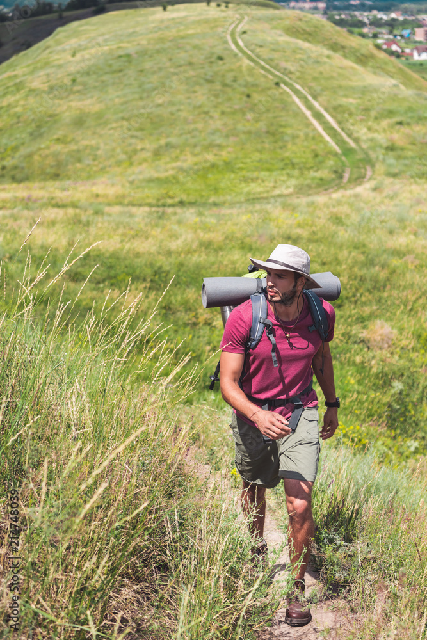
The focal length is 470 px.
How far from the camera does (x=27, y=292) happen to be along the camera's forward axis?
2.57 m

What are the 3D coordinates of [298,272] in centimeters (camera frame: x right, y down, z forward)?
(54, -31, 298)

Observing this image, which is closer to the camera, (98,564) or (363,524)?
(98,564)

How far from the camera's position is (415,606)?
2.39 m

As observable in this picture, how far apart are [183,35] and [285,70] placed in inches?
726

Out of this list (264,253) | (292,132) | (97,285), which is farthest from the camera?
(292,132)

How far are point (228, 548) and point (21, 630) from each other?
1128 mm

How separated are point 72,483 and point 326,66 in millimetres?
62405

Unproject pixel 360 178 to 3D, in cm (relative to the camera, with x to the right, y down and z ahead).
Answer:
(957, -918, 3025)

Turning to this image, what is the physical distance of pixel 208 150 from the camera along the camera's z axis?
124 feet

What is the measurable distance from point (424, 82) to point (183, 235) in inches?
3307

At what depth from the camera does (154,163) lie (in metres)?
36.5

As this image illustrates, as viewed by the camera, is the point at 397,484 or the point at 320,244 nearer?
the point at 397,484

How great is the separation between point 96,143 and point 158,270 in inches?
1396

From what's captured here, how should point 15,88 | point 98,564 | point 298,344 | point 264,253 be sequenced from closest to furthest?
point 98,564, point 298,344, point 264,253, point 15,88

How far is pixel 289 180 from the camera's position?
31281 millimetres

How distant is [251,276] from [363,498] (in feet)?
6.21

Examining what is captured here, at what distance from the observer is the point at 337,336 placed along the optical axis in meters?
8.34

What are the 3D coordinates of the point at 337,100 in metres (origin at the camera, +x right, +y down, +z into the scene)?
(12.24, -21.78, 46.09)

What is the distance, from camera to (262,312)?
9.85 feet

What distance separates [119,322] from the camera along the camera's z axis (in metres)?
3.27

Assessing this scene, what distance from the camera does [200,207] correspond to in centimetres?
2617

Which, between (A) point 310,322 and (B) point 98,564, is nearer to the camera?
(B) point 98,564
